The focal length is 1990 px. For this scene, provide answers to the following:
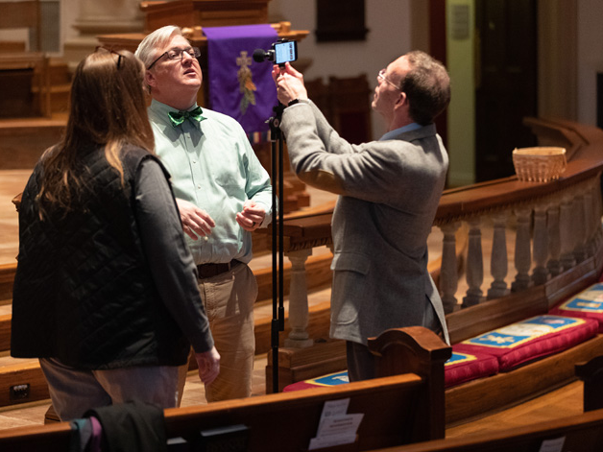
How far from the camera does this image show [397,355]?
4.95 metres

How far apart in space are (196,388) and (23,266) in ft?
13.7

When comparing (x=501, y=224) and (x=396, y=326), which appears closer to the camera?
(x=396, y=326)

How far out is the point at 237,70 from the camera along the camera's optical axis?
1135 cm

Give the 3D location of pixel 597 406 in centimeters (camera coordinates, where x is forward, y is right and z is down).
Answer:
(522, 78, 47)

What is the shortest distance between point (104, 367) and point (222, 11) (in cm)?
764

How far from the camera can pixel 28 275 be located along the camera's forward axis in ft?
14.4

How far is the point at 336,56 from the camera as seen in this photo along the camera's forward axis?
67.1 ft

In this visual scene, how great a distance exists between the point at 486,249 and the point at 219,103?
3555 mm

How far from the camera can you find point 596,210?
12018 millimetres

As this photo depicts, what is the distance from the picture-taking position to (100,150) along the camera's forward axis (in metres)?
4.26

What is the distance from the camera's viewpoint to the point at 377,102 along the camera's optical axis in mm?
5254

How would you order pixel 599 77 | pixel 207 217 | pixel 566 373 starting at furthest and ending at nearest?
1. pixel 599 77
2. pixel 566 373
3. pixel 207 217

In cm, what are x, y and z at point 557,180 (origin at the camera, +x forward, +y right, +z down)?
(1028, 132, -23)

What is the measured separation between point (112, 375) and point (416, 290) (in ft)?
4.25

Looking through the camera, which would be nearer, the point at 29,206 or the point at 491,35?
the point at 29,206

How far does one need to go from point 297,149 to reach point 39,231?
1.04m

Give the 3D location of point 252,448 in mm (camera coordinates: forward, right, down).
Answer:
(4293, -107, 480)

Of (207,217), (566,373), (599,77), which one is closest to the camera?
(207,217)

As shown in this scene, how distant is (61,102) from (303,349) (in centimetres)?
1047

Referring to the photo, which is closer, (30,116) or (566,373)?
(566,373)

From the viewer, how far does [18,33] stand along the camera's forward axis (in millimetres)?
20558

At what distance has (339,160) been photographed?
5.09 meters
